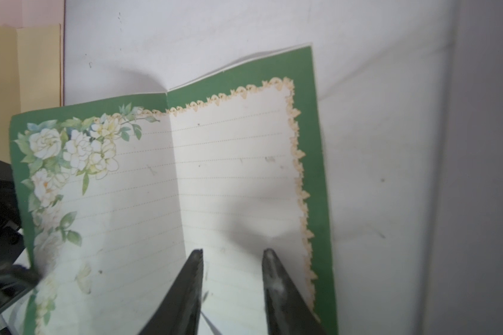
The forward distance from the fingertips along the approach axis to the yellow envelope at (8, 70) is 18 cm.
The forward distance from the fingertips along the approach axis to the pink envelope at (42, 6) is 17 cm.
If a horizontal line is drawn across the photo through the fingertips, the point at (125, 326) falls below it.
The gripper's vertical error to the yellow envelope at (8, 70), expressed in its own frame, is 6 cm up.
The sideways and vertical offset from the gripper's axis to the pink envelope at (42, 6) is 19 cm left and 12 cm up.
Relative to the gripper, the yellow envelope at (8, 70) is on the left.
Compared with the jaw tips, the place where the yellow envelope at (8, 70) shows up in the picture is higher.
